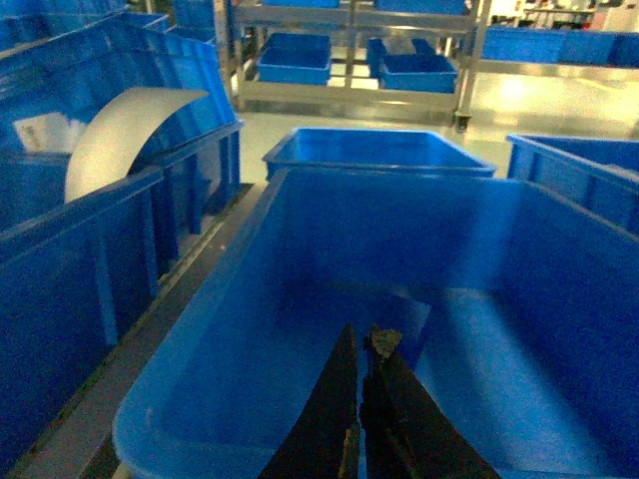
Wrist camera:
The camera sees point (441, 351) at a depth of 0.44 m.
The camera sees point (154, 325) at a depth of 0.42 m.
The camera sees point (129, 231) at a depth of 0.42 m.
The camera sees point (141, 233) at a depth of 0.45 m.
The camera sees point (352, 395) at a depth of 0.07 m.
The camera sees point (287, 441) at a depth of 0.07 m.
